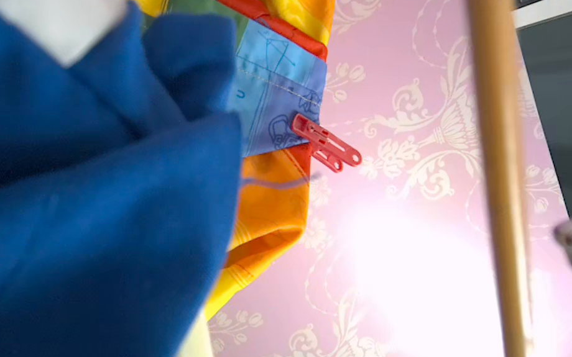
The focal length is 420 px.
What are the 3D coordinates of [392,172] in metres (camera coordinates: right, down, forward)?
(0.157, -0.008, 0.688)

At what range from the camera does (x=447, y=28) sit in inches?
26.61

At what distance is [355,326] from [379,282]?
78 millimetres

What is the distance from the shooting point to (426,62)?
67.6cm

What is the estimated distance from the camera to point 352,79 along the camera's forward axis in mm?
658

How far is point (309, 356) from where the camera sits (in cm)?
70.2

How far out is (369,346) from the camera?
0.72 metres

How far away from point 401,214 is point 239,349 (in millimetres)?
330

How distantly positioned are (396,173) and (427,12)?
0.22 m

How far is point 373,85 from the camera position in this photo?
0.67m

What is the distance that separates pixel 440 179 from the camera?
703mm

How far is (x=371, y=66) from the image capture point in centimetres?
66.1

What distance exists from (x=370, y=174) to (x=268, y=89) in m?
0.41

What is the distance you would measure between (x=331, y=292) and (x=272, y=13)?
485 mm

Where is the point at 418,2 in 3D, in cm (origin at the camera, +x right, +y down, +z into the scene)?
(18.5, -23.9, 66.2)

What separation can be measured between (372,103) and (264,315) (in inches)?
13.91

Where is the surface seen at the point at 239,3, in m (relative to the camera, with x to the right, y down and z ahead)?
(-0.035, -0.115, 0.296)

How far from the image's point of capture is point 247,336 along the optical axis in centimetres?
67.8
